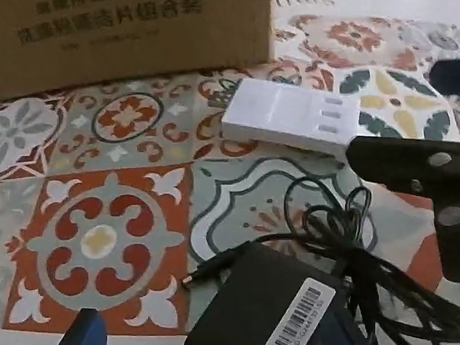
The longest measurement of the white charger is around 7.4 cm.
